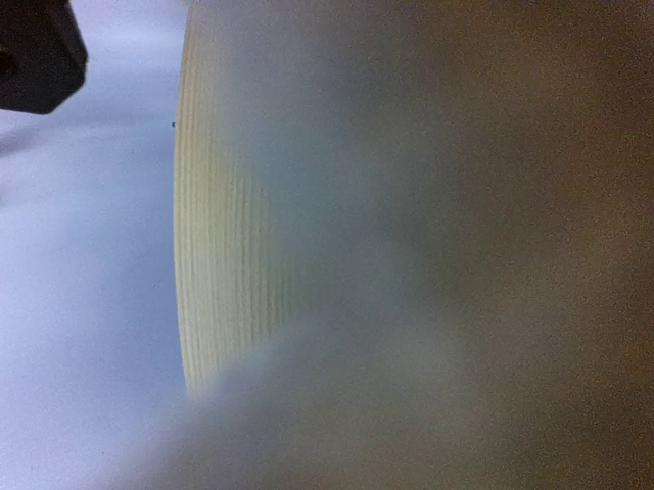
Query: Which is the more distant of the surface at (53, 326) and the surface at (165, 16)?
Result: surface at (165, 16)
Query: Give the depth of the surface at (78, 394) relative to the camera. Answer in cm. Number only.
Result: 14.5
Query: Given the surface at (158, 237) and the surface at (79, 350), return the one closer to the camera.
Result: surface at (79, 350)
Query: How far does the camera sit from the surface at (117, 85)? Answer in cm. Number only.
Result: 16.0
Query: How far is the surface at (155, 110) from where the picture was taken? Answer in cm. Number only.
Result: 18.1
